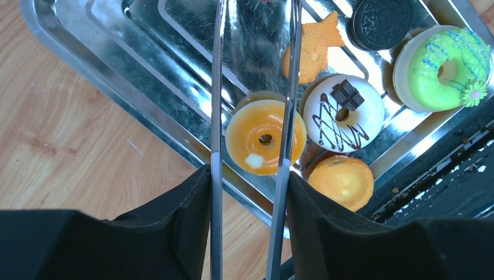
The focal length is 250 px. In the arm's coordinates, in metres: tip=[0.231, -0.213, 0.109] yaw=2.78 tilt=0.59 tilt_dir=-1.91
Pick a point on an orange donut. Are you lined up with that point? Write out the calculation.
Orange donut: at (264, 137)
Spot straight below the gripper: (252, 142)
Gap right in the picture: about 0.010 m
Gap up in the picture: about 0.002 m
Picture right, in the arm's axes = (cos(yaw), sin(yaw)) = (cos(2.78), sin(2.78)) = (-0.935, 0.354)
Picture up, in the arm's axes = (-sin(yaw), cos(yaw)) = (-0.354, -0.935)
Move = gap right * picture right + gap up * picture up = 0.010 * (-0.935, 0.354) + 0.002 * (-0.354, -0.935) = (-0.010, 0.002) m
New position = tip + move = (0.231, -0.213) + (-0.010, 0.002) = (0.221, -0.211) m
Distance to move = sqrt((-0.010)^2 + 0.002^2) = 0.010 m
Lined up (within 0.02 m)? 0.010 < 0.02, so yes
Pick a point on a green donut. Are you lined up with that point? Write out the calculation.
Green donut: at (445, 66)
Spot straight below the gripper: (252, 142)
Gap right in the picture: about 0.153 m
Gap up in the picture: about 0.064 m
Picture right, in the arm's axes = (cos(yaw), sin(yaw)) = (cos(2.78), sin(2.78)) = (-0.935, 0.354)
Picture up, in the arm's axes = (-sin(yaw), cos(yaw)) = (-0.354, -0.935)
Move = gap right * picture right + gap up * picture up = 0.153 * (-0.935, 0.354) + 0.064 * (-0.354, -0.935) = (-0.166, -0.006) m
New position = tip + move = (0.231, -0.213) + (-0.166, -0.006) = (0.065, -0.219) m
Distance to move = sqrt((-0.166)^2 + (-0.006)^2) = 0.166 m
Lined up (within 0.02 m)? 0.166 >= 0.02, so no
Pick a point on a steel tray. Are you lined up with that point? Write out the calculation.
Steel tray: at (88, 58)
Spot straight below the gripper: (252, 142)
Gap right in the picture: about -0.147 m
Gap up in the picture: about 0.066 m
Picture right, in the arm's axes = (cos(yaw), sin(yaw)) = (cos(2.78), sin(2.78)) = (-0.935, 0.354)
Picture up, in the arm's axes = (-sin(yaw), cos(yaw)) = (-0.354, -0.935)
Move = gap right * picture right + gap up * picture up = -0.147 * (-0.935, 0.354) + 0.066 * (-0.354, -0.935) = (0.114, -0.114) m
New position = tip + move = (0.231, -0.213) + (0.114, -0.114) = (0.345, -0.327) m
Distance to move = sqrt(0.114^2 + (-0.114)^2) = 0.161 m
Lined up (within 0.02 m)? 0.161 >= 0.02, so no
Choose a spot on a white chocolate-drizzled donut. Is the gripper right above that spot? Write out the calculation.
White chocolate-drizzled donut: at (344, 114)
Spot straight below the gripper: (252, 142)
Gap right in the picture: about 0.079 m
Gap up in the picture: about 0.023 m
Picture right, in the arm's axes = (cos(yaw), sin(yaw)) = (cos(2.78), sin(2.78)) = (-0.935, 0.354)
Picture up, in the arm's axes = (-sin(yaw), cos(yaw)) = (-0.354, -0.935)
Move = gap right * picture right + gap up * picture up = 0.079 * (-0.935, 0.354) + 0.023 * (-0.354, -0.935) = (-0.082, 0.006) m
New position = tip + move = (0.231, -0.213) + (-0.082, 0.006) = (0.149, -0.207) m
Distance to move = sqrt((-0.082)^2 + 0.006^2) = 0.082 m
Lined up (within 0.02 m)? 0.082 >= 0.02, so no
